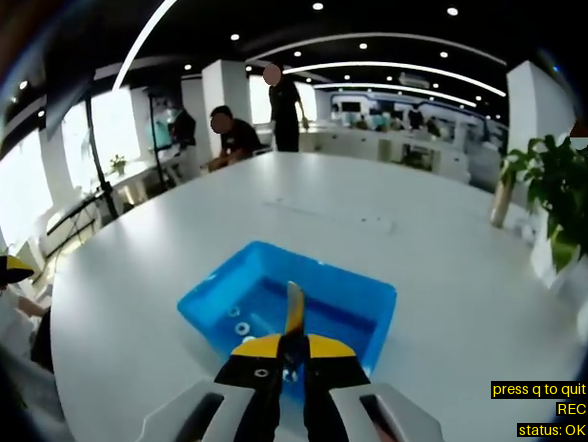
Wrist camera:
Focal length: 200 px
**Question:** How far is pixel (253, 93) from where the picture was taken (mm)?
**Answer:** about 3983mm

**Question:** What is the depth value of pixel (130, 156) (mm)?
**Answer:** about 2781mm

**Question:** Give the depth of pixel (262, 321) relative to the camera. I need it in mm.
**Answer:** about 193mm

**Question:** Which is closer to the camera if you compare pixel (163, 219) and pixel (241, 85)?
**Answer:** pixel (163, 219)

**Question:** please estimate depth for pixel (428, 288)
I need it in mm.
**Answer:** about 210mm

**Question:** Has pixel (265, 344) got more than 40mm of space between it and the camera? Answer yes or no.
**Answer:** yes

